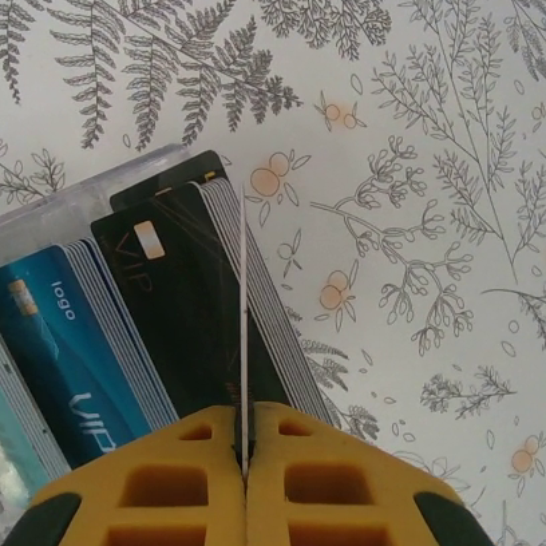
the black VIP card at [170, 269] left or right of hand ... Left.
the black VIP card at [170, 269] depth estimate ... 14.6 cm.
